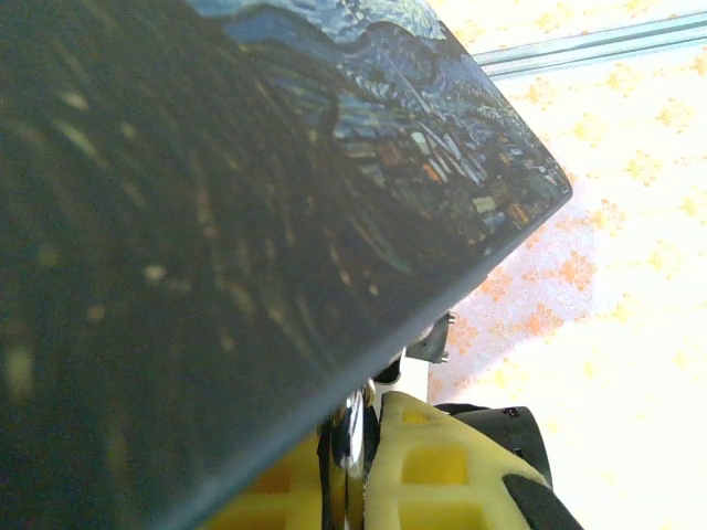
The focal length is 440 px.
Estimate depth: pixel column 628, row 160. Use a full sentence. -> Pixel column 628, row 160 has a depth from the camera of 25.7 inches.
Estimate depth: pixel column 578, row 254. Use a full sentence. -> Pixel column 578, row 254 has a depth from the camera of 25.3 inches.
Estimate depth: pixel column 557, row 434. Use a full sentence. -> Pixel column 557, row 434 has a depth from the camera of 24.0 inches.
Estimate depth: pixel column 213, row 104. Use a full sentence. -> Pixel column 213, row 104 has a depth from the camera of 2.5 inches.
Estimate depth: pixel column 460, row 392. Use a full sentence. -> Pixel column 460, row 392 has a depth from the camera of 25.0 inches.
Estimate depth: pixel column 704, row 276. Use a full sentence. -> Pixel column 704, row 276 has a depth from the camera of 24.1 inches.
